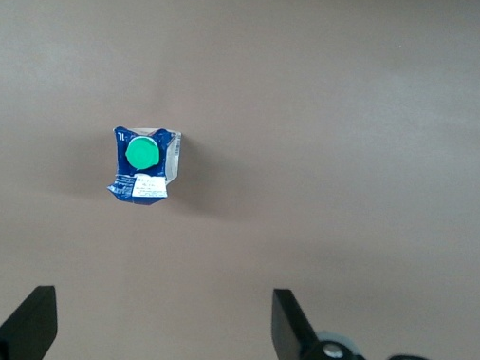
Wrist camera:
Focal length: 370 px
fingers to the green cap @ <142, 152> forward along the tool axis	22 centimetres.
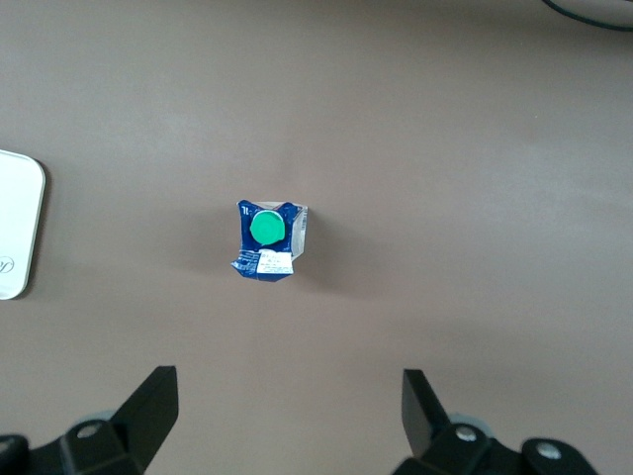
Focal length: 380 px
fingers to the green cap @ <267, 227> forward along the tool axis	22 centimetres.
